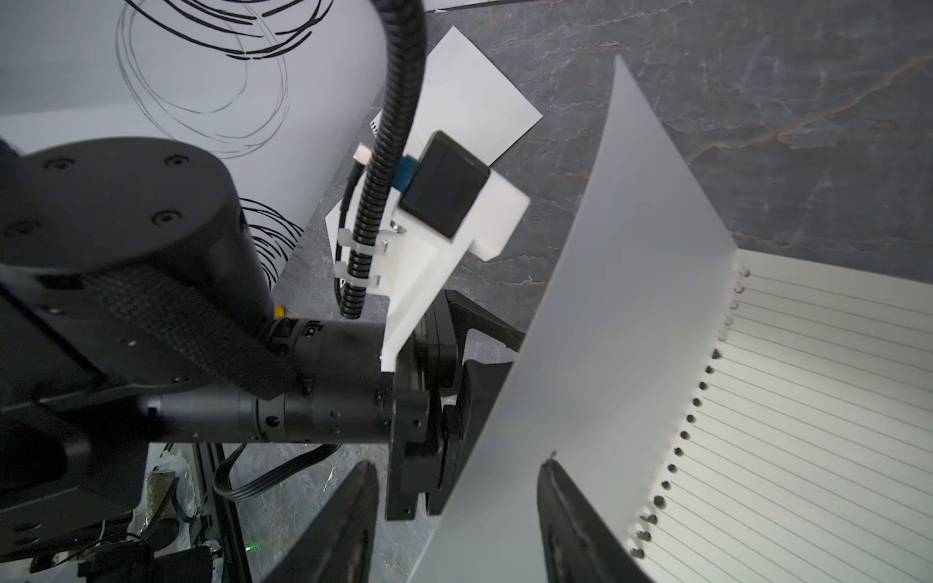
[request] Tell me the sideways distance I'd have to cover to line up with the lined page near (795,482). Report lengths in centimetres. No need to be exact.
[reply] Right 17 centimetres
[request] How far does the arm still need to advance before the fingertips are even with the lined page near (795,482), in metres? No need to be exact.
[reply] 0.04 metres
